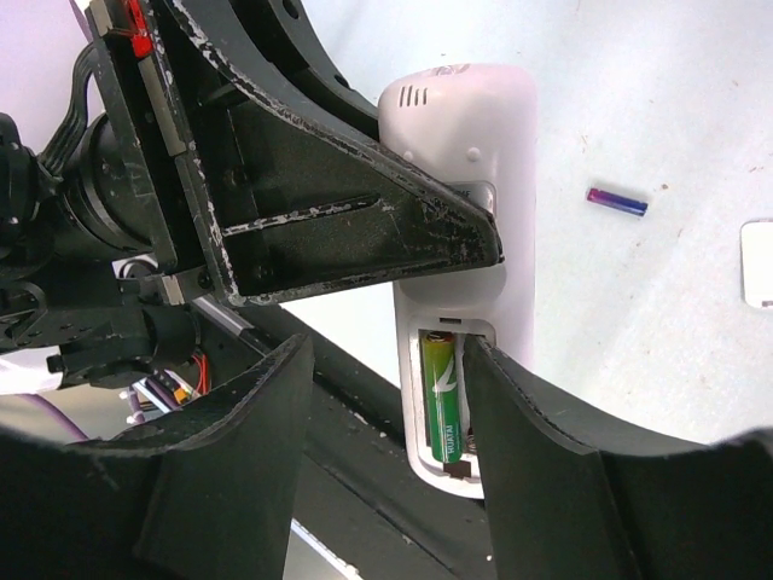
Q: how far ahead along the gripper direction is the purple-blue battery at x=597, y=196
No need to be exact.
A: 21 cm
Q: I'm aiming for the green battery at x=439, y=357: left or right from here?
A: Right
Q: Compared with the jaws, is the purple-blue battery at x=597, y=196 on the left or the right?
A: Right
